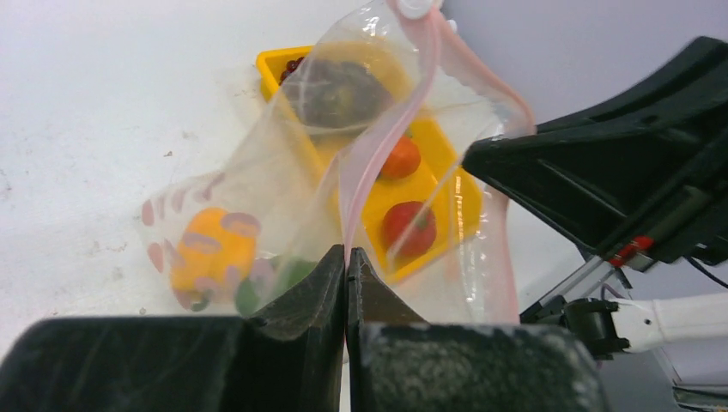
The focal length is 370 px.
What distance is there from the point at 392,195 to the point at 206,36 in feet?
1.242

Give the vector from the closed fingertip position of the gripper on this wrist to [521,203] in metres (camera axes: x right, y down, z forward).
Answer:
(0.088, -0.020, 0.044)

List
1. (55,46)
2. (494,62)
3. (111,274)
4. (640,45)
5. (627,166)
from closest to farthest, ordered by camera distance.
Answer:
(627,166), (111,274), (55,46), (640,45), (494,62)

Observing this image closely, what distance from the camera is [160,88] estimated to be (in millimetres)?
503

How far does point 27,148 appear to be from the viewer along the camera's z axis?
0.410 meters

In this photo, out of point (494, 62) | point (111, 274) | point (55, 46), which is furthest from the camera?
point (494, 62)

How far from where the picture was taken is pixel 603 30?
666 millimetres

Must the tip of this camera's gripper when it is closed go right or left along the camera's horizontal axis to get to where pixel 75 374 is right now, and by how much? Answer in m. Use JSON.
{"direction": "left", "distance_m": 0.018}

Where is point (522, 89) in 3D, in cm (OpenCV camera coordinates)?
(35.6, -26.8, 81.9)

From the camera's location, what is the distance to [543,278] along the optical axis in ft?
2.220

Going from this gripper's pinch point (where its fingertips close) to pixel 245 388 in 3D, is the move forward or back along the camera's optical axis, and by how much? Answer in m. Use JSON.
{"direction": "back", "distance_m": 0.111}

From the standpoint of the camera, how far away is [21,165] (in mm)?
401

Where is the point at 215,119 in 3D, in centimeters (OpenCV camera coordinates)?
(-20.7, -12.8, 52.1)

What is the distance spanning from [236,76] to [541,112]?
0.628m

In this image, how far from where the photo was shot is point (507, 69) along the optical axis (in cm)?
83.2

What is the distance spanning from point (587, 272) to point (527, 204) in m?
0.659

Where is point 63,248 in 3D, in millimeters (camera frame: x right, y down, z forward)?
(-317, 40, 389)

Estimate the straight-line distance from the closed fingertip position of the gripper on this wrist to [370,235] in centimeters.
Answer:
40.1

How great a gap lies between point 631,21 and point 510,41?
0.754 feet

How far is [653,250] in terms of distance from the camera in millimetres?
170

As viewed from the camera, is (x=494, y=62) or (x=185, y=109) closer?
(x=185, y=109)

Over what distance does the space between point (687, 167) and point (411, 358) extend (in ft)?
0.594

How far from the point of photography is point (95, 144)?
0.442 m

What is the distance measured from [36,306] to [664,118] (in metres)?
0.513

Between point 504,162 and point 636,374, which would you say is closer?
point 504,162

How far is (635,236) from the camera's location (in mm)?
170
